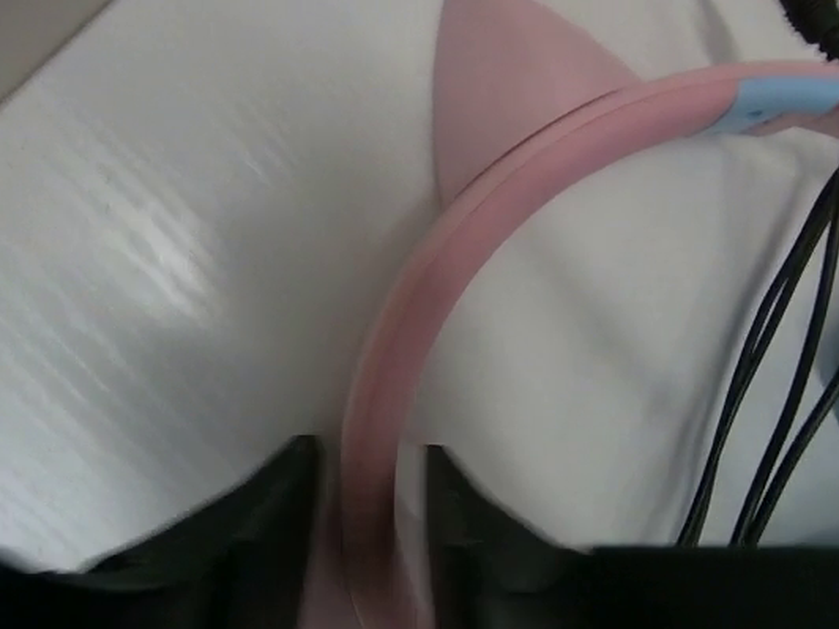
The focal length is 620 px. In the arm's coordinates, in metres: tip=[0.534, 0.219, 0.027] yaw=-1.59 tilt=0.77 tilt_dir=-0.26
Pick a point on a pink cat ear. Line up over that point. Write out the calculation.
Pink cat ear: at (514, 66)
Going straight down, the gripper lands at: (365, 453)
Gap right in the image ≈ 0.033 m
Gap up in the image ≈ 0.089 m
Image right, in the arm's axes = (cos(yaw), sin(yaw)) = (cos(-1.59), sin(-1.59)) = (-0.019, -1.000)
Image up, in the arm's axes = (-sin(yaw), cos(yaw)) = (1.000, -0.019)
Move = gap right × image right + gap up × image up = 0.033 × (-0.019, -1.000) + 0.089 × (1.000, -0.019) = (0.088, -0.035) m
New position = tip + move = (0.534, 0.219) + (0.088, -0.035) = (0.622, 0.184) m
Distance to move = √(0.088² + (-0.035)²) = 0.095 m
Lined up before the move (within 0.02 m)? 0.095 ≥ 0.02, so no
